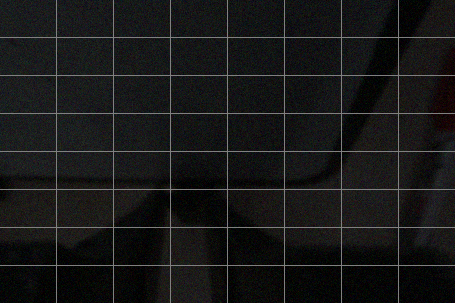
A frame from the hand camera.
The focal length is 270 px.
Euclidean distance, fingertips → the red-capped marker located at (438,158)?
Roughly 12.1 centimetres

